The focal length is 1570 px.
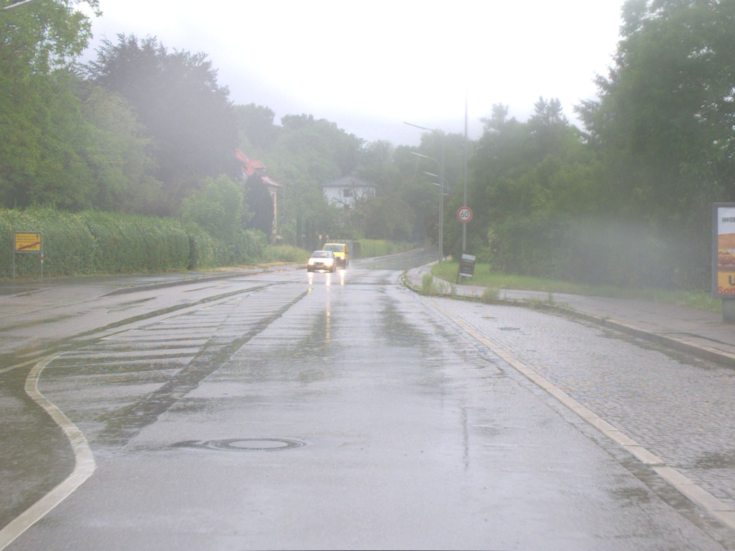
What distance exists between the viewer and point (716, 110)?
44.0 metres

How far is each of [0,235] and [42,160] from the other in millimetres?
13691

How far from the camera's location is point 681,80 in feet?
147

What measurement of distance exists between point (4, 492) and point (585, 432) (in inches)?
218

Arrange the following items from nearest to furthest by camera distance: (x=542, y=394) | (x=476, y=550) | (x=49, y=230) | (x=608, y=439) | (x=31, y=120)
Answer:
(x=476, y=550) → (x=608, y=439) → (x=542, y=394) → (x=49, y=230) → (x=31, y=120)

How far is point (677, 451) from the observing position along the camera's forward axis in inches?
488

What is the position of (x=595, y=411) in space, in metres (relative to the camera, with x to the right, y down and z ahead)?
(2.18, 1.29, 15.06)

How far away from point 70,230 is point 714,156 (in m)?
22.1

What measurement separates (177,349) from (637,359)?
21.9ft

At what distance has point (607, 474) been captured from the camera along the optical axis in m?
11.1

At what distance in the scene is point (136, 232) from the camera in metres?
67.9

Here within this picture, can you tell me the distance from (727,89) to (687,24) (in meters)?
2.29

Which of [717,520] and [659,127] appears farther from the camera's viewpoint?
[659,127]

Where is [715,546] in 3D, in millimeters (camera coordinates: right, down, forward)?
(1857, 1435, 8412)

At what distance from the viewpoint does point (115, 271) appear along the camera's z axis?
6435 centimetres

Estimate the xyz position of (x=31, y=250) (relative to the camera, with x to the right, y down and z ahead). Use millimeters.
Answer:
(-11391, -822, 53299)

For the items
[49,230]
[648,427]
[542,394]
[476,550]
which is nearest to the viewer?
[476,550]

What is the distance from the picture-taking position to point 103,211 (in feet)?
214

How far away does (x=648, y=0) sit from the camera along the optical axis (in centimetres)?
4816

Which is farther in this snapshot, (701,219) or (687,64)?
(701,219)

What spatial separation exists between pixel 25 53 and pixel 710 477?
56.4m

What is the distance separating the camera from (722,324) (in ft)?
99.0

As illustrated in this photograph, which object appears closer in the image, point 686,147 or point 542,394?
point 542,394
